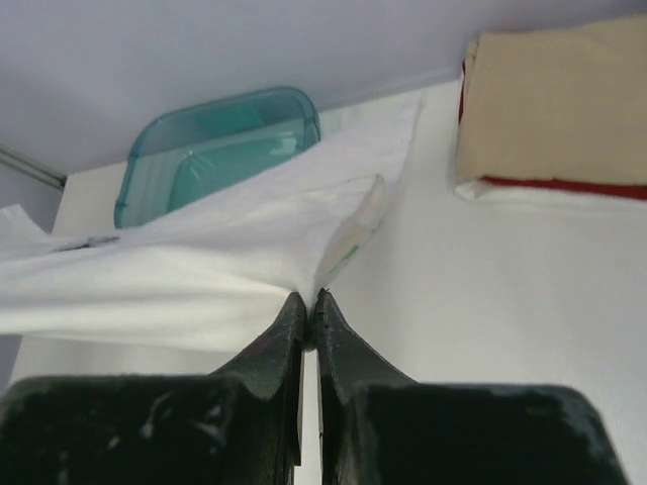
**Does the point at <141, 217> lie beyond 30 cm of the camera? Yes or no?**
Yes.

